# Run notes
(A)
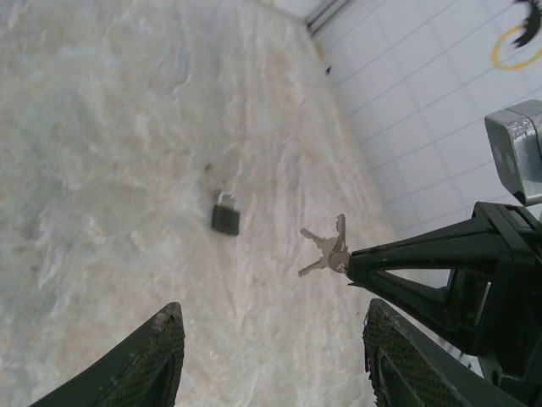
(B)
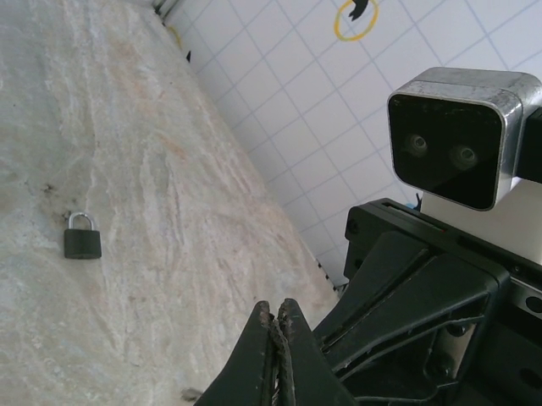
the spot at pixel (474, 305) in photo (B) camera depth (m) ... 0.113
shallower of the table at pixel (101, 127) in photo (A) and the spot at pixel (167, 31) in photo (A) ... table at pixel (101, 127) in photo (A)
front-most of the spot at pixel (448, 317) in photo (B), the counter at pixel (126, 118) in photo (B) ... spot at pixel (448, 317) in photo (B)
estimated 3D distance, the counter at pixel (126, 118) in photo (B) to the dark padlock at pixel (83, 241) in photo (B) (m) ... 0.210
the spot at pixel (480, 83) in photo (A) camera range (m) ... 0.585
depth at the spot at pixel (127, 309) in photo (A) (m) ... 0.274
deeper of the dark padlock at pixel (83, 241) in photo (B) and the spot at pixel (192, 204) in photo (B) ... spot at pixel (192, 204) in photo (B)
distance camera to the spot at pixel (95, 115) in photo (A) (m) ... 0.316
